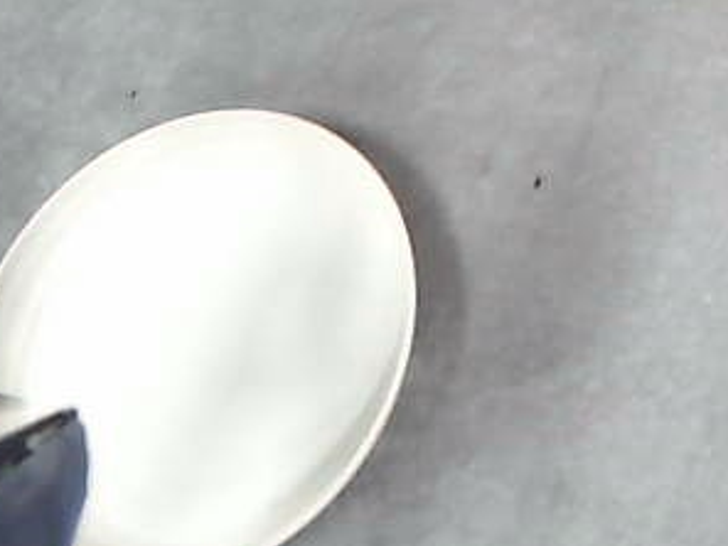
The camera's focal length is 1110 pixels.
Relative to the camera, the spot at 429,316 sits at a depth of 44.0 centimetres.
The image puts the spot at 665,306 at a depth of 40.1 centimetres.
Of the spot at 480,180 and the spot at 75,424, the camera is farther from the spot at 480,180.
Straight-line distance, the spot at 665,306 to the spot at 429,316: 9.4 centimetres.
From the lens, the spot at 485,134 is about 46.2 centimetres away.
